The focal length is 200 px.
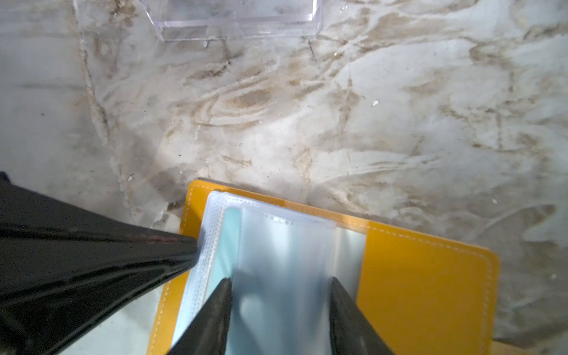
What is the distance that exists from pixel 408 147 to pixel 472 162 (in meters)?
0.032

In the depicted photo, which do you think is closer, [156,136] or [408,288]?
[408,288]

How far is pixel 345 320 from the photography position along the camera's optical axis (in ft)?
0.229

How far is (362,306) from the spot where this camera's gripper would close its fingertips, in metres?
0.042

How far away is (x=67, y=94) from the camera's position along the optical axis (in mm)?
137

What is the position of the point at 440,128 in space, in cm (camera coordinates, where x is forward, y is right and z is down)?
(10.8, 8.7, -2.4)

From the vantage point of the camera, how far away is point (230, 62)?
125mm

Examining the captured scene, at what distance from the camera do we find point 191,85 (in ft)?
0.416

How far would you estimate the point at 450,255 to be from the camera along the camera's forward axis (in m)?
0.093

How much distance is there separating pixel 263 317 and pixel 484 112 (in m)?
0.148

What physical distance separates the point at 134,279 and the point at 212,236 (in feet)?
0.127

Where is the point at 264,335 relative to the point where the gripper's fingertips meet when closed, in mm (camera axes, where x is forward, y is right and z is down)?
(-9, -6, 14)

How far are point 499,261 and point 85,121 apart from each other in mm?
246

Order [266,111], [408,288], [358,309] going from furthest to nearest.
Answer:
[266,111] > [408,288] > [358,309]

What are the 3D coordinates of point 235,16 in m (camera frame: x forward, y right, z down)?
(0.126, -0.028, -0.094)

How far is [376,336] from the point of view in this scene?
0.202 feet

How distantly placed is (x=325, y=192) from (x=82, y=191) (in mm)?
154

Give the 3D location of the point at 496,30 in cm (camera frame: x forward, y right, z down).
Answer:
(11.0, 11.9, -7.5)

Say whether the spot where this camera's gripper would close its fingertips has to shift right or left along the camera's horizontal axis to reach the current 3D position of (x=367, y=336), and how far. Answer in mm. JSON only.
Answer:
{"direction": "right", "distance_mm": 28}

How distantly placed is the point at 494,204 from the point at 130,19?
9.61 inches

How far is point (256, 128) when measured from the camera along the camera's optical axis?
119 millimetres

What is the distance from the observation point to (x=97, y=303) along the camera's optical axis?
0.088 m

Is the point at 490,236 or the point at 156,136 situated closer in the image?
the point at 490,236

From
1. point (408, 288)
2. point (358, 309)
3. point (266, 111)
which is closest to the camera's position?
point (358, 309)

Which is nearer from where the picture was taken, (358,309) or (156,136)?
(358,309)

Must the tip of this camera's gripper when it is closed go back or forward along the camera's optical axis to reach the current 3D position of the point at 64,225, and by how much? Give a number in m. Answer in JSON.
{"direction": "back", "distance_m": 0.020}

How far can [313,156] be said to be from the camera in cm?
11.4
